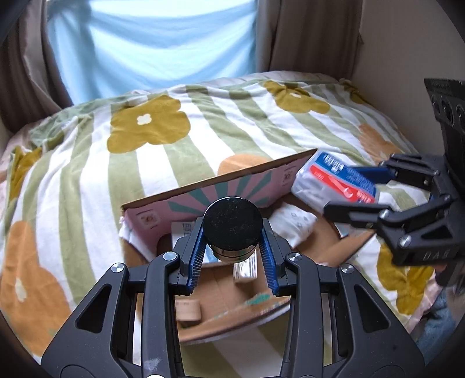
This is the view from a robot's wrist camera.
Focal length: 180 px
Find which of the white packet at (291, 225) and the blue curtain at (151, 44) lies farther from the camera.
That would be the blue curtain.
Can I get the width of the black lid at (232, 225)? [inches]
Around 1.3 inches, I'd say.
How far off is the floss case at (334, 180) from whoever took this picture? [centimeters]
The depth is 12.6 centimeters.
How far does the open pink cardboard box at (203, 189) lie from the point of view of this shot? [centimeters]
Approximately 23.2 centimeters.
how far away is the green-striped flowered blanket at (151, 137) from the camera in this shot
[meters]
Maybe 0.414 meters.
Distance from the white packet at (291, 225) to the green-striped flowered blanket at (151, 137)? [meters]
Around 0.379 meters.
